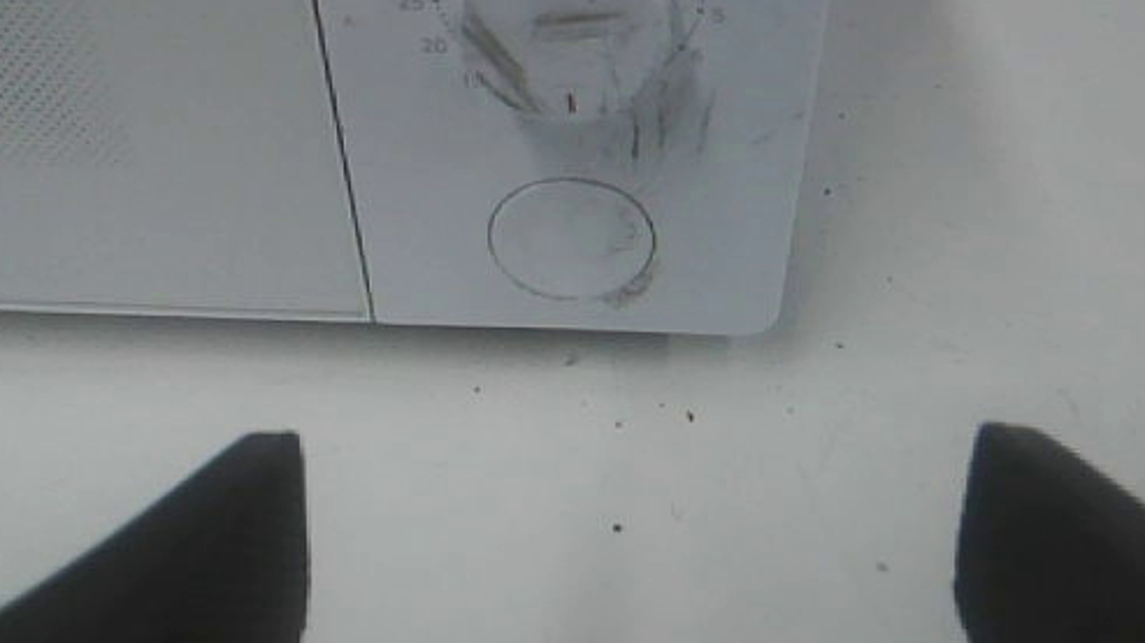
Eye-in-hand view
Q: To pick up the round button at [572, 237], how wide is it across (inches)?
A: 1.4 in
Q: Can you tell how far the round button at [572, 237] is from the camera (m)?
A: 0.247 m
